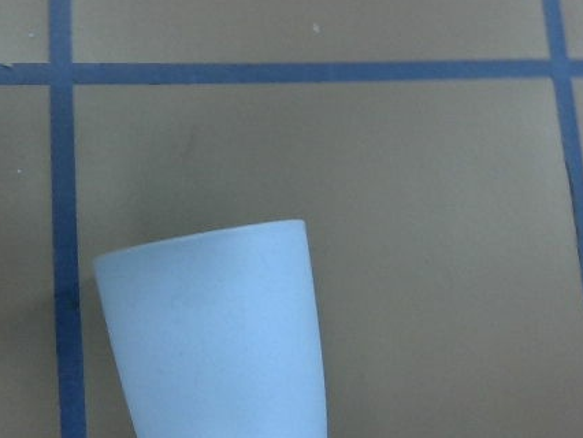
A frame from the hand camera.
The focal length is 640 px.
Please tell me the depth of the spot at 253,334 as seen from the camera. Approx. 19.7 cm.
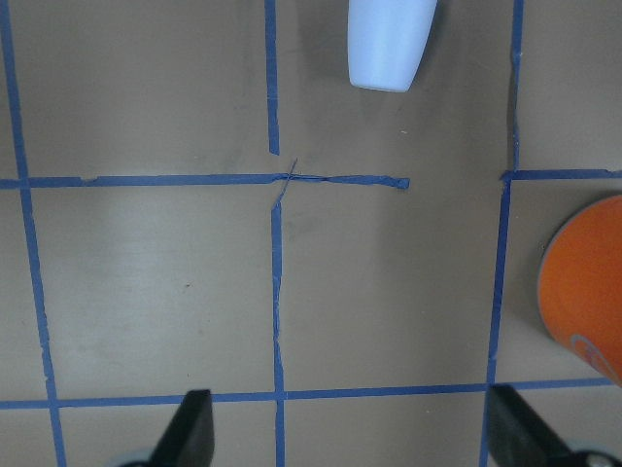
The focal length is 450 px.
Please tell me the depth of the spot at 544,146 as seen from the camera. Approx. 45.7 cm.
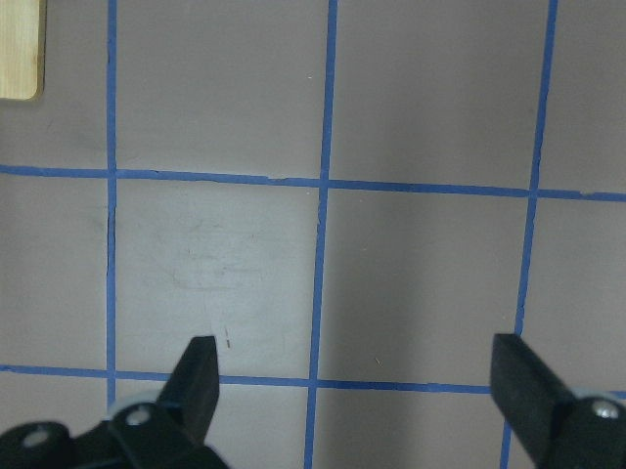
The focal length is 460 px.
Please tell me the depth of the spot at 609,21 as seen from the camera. Approx. 49.6 cm.
